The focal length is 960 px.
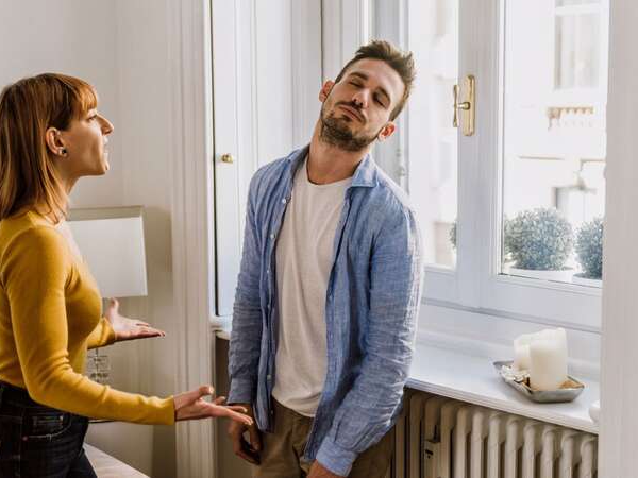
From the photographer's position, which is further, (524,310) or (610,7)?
(524,310)

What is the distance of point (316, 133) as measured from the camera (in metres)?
2.17

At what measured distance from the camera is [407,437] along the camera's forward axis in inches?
94.3

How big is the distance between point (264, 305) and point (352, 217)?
0.32 m

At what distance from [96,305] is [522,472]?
1.01 meters

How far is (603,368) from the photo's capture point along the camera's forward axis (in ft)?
5.58

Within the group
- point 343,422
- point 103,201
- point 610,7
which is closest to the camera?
point 610,7

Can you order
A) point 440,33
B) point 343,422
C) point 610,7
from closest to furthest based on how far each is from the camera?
point 610,7
point 343,422
point 440,33

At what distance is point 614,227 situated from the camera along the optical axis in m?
1.66

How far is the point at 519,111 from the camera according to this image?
2.40 m

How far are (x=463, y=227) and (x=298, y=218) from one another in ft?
1.79

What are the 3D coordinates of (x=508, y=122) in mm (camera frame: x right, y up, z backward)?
(481, 295, -2414)

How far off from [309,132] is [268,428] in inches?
37.7

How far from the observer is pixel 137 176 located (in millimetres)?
2963

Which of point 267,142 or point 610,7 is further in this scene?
point 267,142

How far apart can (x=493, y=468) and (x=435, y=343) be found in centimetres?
50

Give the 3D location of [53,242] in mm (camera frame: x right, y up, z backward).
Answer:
(-468, -7, -1696)

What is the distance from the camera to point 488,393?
2123 mm

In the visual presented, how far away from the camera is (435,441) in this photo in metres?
2.29

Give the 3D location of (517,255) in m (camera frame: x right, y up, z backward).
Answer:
(0.51, -0.04, -2.43)

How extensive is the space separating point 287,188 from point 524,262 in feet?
2.16

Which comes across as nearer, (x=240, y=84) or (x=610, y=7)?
(x=610, y=7)

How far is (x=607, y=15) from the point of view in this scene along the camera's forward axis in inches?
86.8
